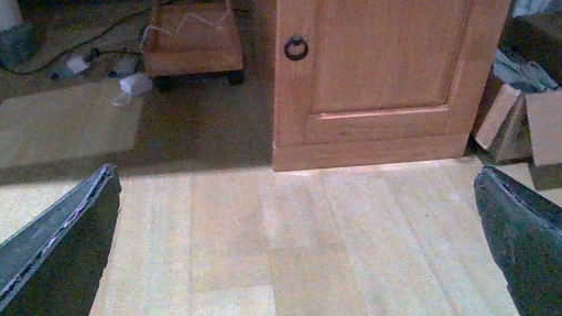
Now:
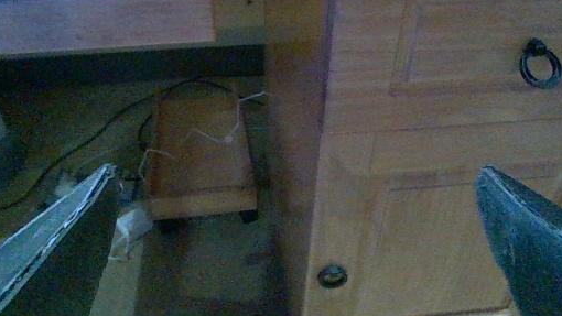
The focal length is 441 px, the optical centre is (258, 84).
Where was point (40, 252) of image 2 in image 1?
on the gripper
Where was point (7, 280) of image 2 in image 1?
on the gripper
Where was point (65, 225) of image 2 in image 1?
on the gripper
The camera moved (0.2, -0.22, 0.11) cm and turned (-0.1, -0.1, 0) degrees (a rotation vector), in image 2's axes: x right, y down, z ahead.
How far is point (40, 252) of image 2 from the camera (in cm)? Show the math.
In image 1: it moves with the camera, so can't triangulate
Depth by eye ≈ 7.1 cm
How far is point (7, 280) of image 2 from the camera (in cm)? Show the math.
In image 1: it moves with the camera, so can't triangulate
Depth by eye ≈ 6.5 cm
